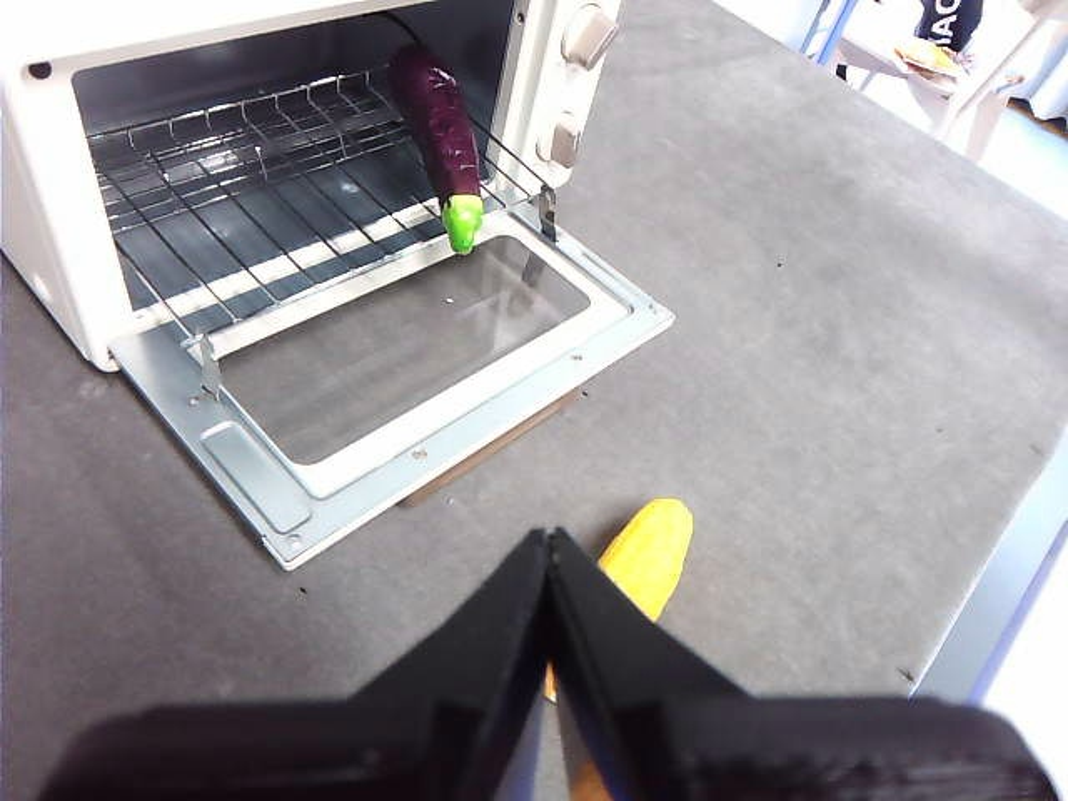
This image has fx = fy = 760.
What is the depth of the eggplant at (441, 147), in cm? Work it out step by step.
Real span: about 3.3 cm
Edges: (422, 155), (472, 135)
Apparent span = sqrt((472 - 422)^2 + (155 - 135)^2) = 54 px
Distance = focal length * real span / apparent span = 760 * 3.3 / 54 = 46.4 cm
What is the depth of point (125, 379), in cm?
43.5
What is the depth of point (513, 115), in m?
0.500
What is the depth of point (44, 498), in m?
0.382
